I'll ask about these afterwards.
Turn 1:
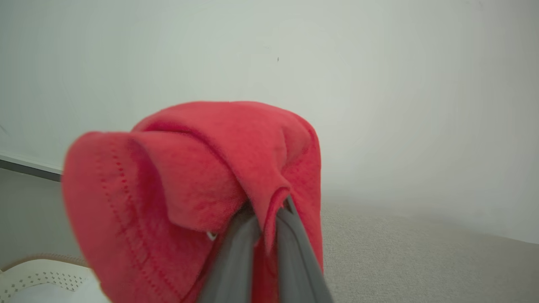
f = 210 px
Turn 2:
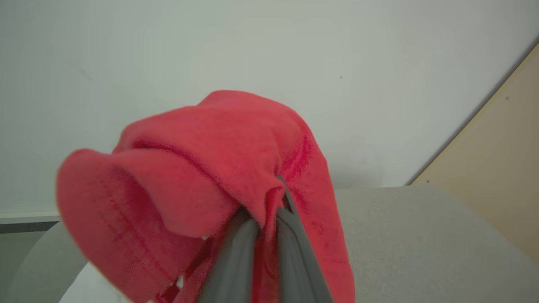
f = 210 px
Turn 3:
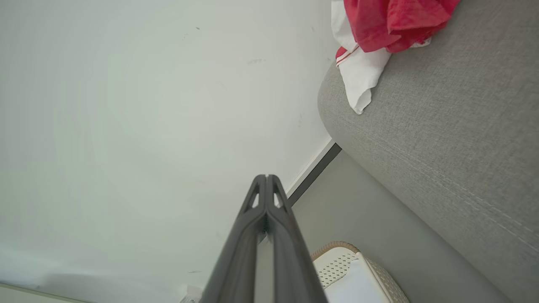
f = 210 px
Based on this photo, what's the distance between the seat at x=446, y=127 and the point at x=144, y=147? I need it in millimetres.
Around 717 millimetres.
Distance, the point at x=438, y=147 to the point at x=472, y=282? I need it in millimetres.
Somewhere around 352 millimetres.
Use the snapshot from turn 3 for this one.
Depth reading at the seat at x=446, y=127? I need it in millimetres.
Its depth is about 172 millimetres.
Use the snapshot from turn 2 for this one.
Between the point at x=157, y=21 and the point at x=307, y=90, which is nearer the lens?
It's the point at x=157, y=21.
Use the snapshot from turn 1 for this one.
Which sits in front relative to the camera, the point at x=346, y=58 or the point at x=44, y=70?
The point at x=346, y=58.
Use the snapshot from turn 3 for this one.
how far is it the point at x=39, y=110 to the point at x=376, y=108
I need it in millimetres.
It comes to 820 millimetres.
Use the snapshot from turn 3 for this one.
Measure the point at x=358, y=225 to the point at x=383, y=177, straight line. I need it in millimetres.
My estimate is 360 millimetres.
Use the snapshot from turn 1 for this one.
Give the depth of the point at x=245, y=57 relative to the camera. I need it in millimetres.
536 millimetres or so.
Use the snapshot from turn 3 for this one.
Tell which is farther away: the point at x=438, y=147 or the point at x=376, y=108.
It's the point at x=376, y=108.
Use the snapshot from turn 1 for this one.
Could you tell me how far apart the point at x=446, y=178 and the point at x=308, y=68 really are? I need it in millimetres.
It's about 526 millimetres.
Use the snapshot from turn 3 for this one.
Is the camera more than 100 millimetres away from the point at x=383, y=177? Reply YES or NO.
YES
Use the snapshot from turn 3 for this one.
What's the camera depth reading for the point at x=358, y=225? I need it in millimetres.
It's 582 millimetres away.
